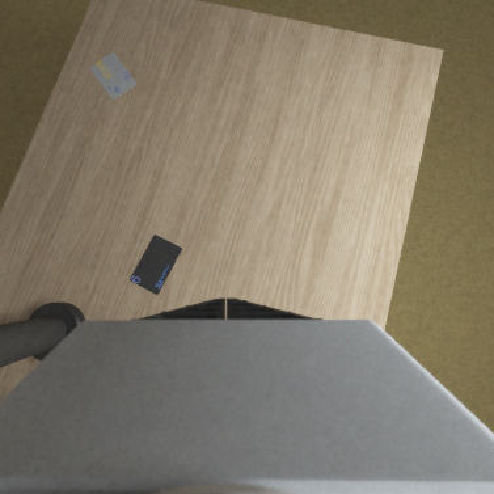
Q: What move in the plane normal to the approach direction makes the tool tip face the spot at pixel <138, 146> head-on (cm)?
A: left 15.5; up 12.4
Q: Please give the horizontal and the vertical move that line up the jaws with the spot at pixel <397, 176>. Give it in cm.
A: right 28.4; up 7.2
Q: How far forward of the tool tip is the spot at pixel <397, 176>, along the tool axis (cm)? Leave out the unit.
A: 33.9
Q: Left of the end effector or right of it, where's the card seen at <156, 264>?
A: left
Q: quick check: the spot at pixel <324, 180> left or right of the tool tip
A: right
Q: Moving forward 70 cm along where it's aimed, does the hand stay short of the card seen at <156, 264>? Yes or no?
A: no
Q: Along the approach vector, what's the offset from the TCP to the spot at pixel <138, 146> (cm)? Leave out the unit.
A: 37.8
